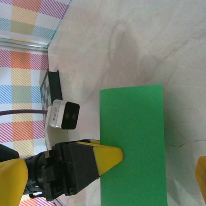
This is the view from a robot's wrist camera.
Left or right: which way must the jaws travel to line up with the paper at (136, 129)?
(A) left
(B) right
B
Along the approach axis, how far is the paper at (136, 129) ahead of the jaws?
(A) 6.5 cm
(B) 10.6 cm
B
